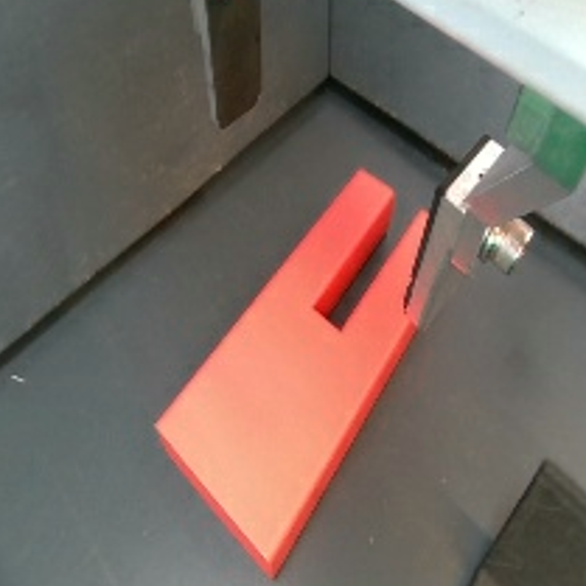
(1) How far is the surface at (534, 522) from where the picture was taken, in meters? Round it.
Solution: 0.16 m
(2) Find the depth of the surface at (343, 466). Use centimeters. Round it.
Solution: 20 cm
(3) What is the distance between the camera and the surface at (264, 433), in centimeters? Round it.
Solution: 18 cm
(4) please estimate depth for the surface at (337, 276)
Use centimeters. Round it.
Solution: 22 cm
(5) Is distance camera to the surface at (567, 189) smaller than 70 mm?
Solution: no
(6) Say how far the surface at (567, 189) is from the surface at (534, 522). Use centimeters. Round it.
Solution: 11 cm
